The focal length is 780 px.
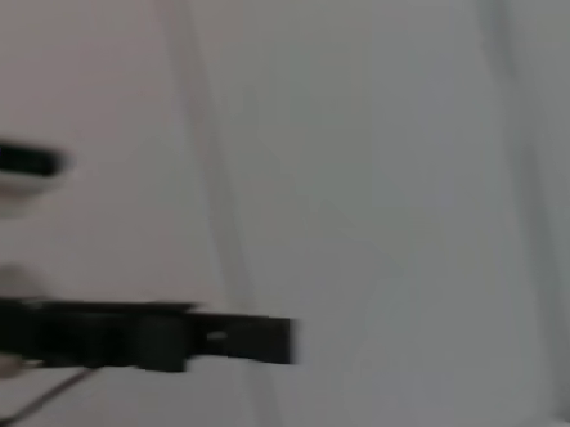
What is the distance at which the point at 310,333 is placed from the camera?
29.68 inches

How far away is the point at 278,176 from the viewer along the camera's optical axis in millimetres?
730

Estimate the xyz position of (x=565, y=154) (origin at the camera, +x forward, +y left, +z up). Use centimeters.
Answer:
(78.5, -28.3, 5.9)

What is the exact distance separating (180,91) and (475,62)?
0.312m

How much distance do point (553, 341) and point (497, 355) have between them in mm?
72

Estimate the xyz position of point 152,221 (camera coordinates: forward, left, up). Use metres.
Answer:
(0.691, 0.117, -0.007)

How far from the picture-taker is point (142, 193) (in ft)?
2.250

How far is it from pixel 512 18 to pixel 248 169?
32.3cm

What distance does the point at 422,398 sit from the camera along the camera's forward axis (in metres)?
0.802

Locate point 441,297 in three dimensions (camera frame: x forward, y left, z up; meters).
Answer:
(0.803, -0.162, -0.087)

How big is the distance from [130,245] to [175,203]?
53 millimetres

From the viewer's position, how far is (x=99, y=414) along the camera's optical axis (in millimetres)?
687

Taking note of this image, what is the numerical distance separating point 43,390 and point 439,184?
0.421 metres

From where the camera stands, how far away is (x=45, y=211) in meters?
0.654

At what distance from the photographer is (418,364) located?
2.619ft

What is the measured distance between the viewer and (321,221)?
29.50 inches

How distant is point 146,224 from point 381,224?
9.21 inches

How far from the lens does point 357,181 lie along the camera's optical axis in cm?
76.0
